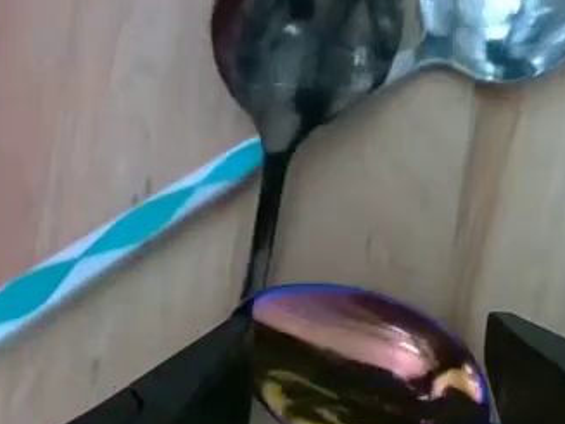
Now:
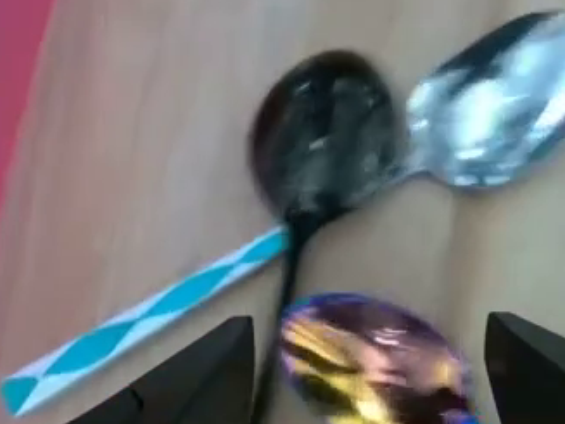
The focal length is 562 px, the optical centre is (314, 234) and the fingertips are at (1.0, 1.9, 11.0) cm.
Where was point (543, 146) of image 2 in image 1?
out of view
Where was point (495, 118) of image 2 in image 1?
out of view
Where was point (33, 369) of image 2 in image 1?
out of view
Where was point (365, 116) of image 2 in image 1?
out of view
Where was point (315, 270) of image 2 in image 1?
[299, 190]
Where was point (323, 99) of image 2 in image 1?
out of view
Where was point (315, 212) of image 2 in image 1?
[293, 121]
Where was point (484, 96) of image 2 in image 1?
out of view
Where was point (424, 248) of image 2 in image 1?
[436, 161]
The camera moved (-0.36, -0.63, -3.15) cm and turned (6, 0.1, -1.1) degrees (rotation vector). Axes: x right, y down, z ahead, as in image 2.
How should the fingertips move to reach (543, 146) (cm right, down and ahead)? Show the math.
Match in image 1: out of view, so can't triangulate
Estimated depth ≈ 14.7 cm
Right of the camera = (x - centre x) · depth / focal length = (543 - 314) · 14.7 / 562 = 6.0 cm
Down from the camera = (y - centre y) · depth / focal length = (146 - 234) · 14.7 / 562 = -2.3 cm
Offset = (right, down, depth) - fingertips = (6.0, -2.3, 14.7) - (1.0, 1.9, 11.0) = (5.0, -4.2, 3.7) cm
If I closed now, would that point be between the fingertips? no
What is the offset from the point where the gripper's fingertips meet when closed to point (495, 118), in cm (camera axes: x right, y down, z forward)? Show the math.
Match in image 1: out of view, so can't triangulate
Estimated depth ≈ 14.6 cm
Right of the camera = (x - centre x) · depth / focal length = (495 - 314) · 14.6 / 562 = 4.7 cm
Down from the camera = (y - centre y) · depth / focal length = (118 - 234) · 14.6 / 562 = -3.0 cm
Offset = (right, down, depth) - fingertips = (4.7, -3.0, 14.6) - (1.0, 1.9, 11.0) = (3.7, -4.9, 3.6) cm
If I closed now, would that point be between the fingertips? no
